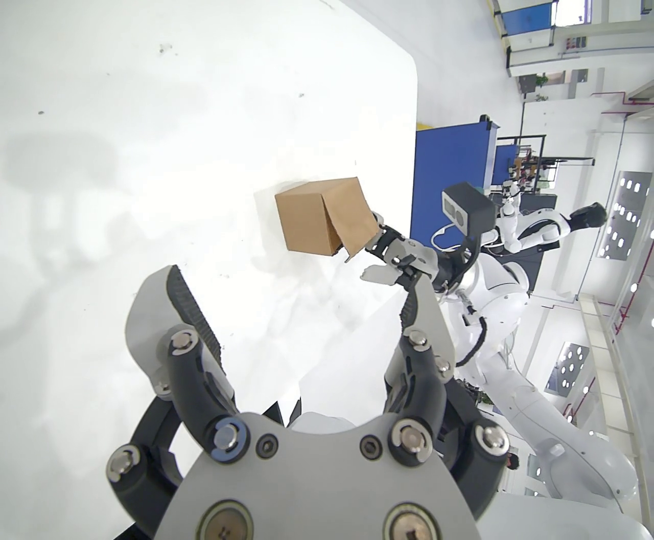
Find the depth of the spot at (410, 255).
approximately 12.4 inches

What's the z-distance of the spot at (269, 384) from the camera?
approximately 15.2 inches

How far is the spot at (356, 101) from me, looking through this camera?
approximately 16.5 inches

So is the spot at (542, 84) further from the camera than 140 inches, would you say?
yes

Work out how far the spot at (166, 255) is from the spot at (542, 84).
approximately 321.5 inches

So how far away from us is the spot at (166, 255) in this picture?
approximately 9.4 inches

